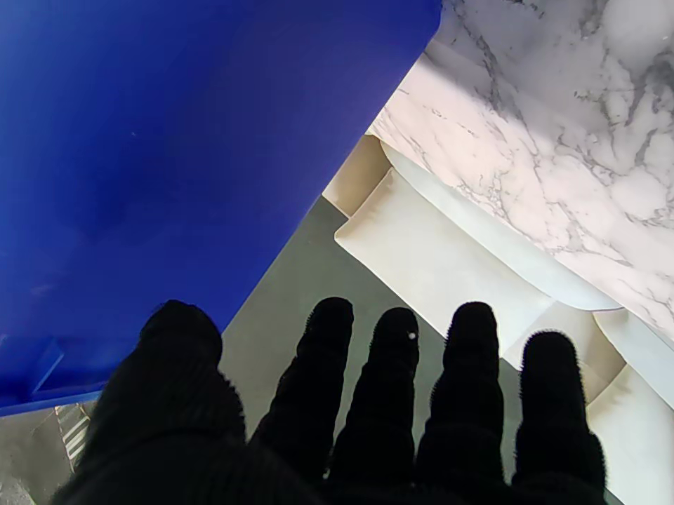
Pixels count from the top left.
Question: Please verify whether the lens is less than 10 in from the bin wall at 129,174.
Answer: Yes.

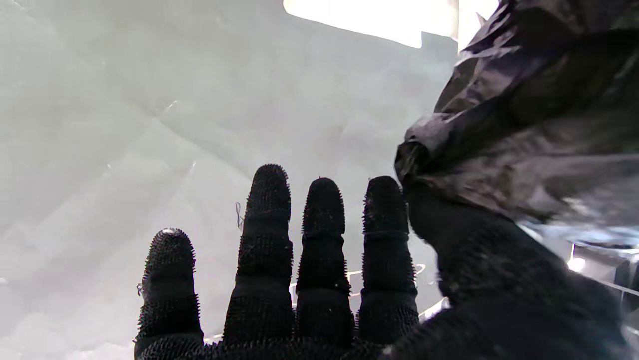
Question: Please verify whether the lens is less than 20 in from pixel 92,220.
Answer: Yes.

